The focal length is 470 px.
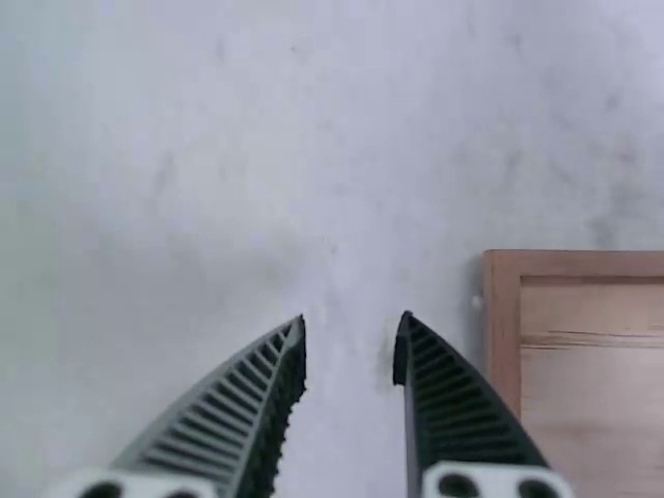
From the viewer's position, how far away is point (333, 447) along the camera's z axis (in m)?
0.158

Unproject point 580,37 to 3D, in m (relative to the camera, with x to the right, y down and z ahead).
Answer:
(0.093, -0.079, 0.175)

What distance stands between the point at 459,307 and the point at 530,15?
112 millimetres

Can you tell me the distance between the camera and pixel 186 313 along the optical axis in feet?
0.524

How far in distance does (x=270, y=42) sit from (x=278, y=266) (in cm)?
8.1

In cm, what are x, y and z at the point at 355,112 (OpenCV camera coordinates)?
(0.8, -5.0, 16.9)

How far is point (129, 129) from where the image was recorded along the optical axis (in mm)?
165

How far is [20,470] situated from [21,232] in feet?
0.258

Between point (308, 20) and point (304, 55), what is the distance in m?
0.013

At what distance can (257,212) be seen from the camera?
0.164 meters

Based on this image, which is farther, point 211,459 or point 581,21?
point 581,21

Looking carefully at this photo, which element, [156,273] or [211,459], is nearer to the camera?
[211,459]

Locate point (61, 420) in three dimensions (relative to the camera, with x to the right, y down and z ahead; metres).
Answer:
(-0.089, 0.056, 0.155)

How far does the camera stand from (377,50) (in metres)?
0.171

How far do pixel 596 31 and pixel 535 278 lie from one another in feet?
0.318

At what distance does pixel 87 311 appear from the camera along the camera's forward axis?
0.158 meters

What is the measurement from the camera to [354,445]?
0.158 m

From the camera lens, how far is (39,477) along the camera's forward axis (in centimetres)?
15.3

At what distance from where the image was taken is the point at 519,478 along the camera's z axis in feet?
0.243

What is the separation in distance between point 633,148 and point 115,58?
19.0 cm
